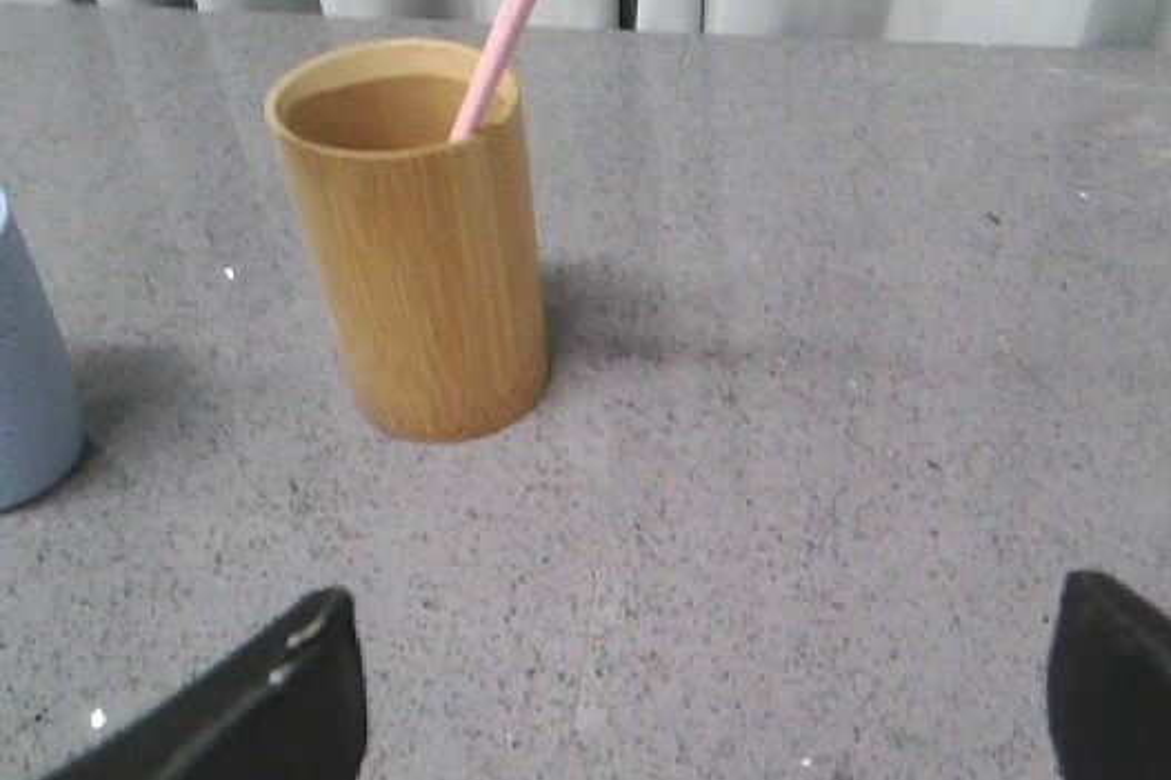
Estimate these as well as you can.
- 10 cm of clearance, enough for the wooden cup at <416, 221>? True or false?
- True
